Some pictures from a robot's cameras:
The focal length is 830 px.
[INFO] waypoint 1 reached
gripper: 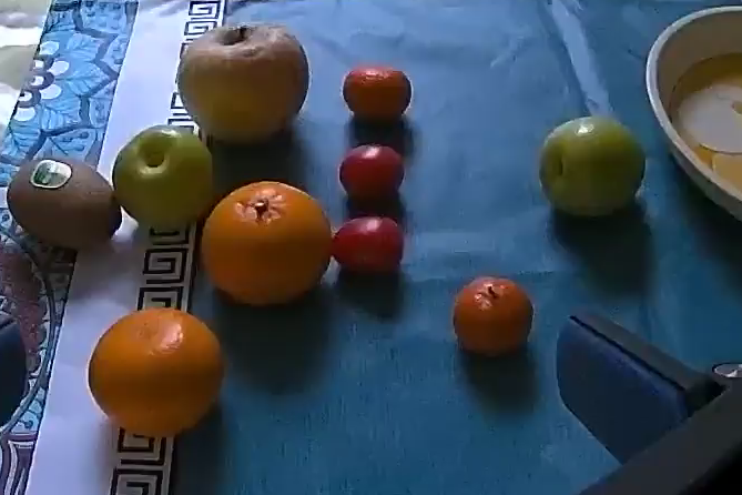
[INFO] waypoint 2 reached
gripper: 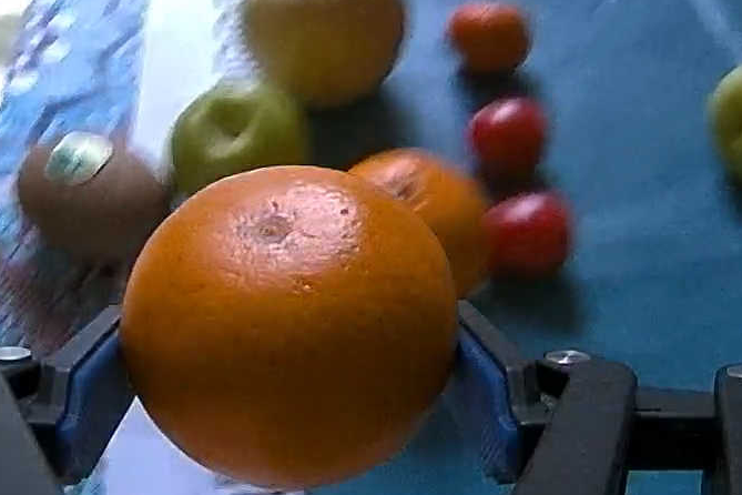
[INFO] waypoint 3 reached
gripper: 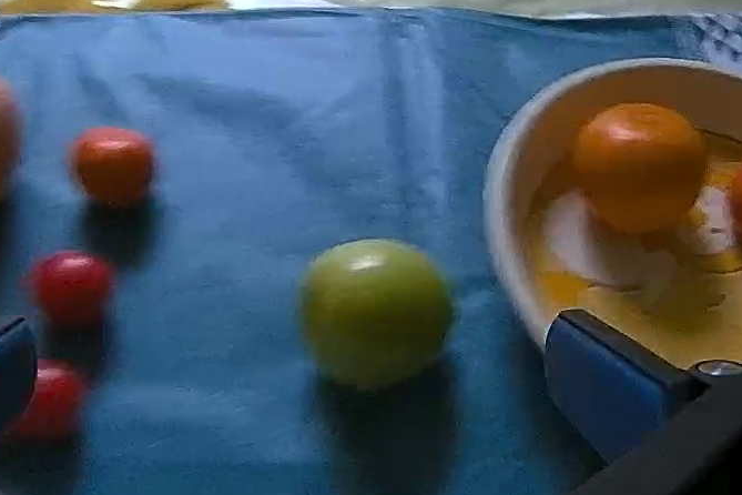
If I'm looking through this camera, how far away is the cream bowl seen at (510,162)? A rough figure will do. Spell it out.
thirty-two centimetres

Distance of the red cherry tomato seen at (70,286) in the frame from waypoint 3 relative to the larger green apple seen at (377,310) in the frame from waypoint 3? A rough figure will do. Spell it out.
twelve centimetres

